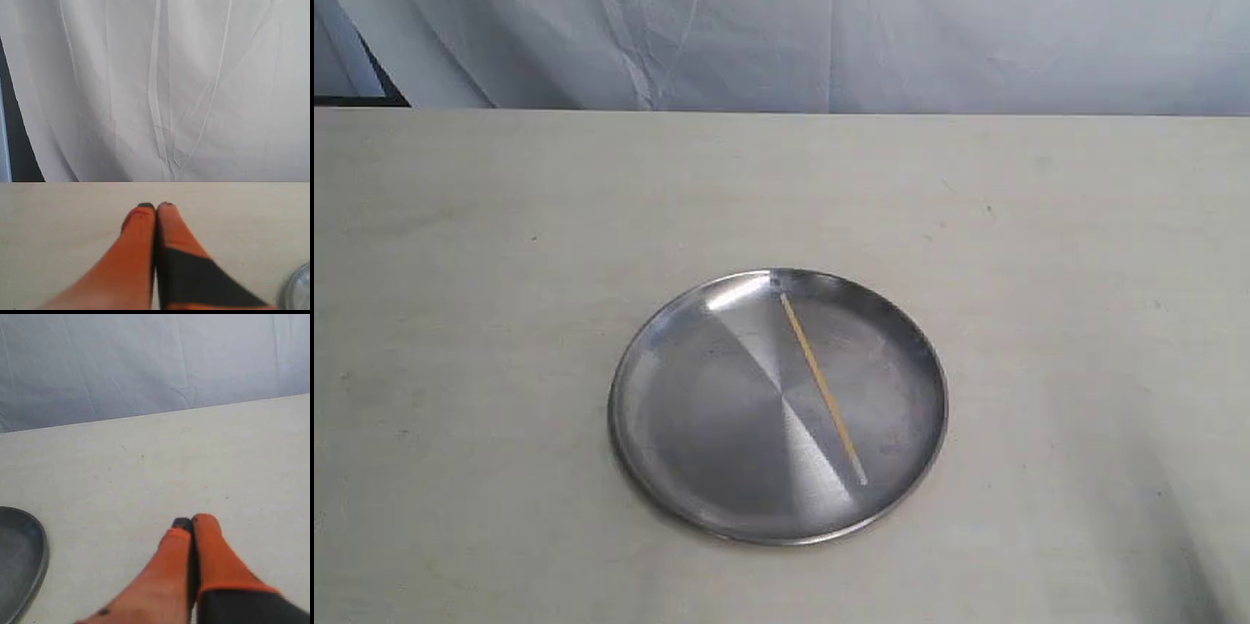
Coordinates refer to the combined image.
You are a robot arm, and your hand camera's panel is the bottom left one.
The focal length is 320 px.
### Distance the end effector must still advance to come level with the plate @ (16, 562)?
18.7 cm

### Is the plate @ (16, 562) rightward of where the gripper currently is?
No

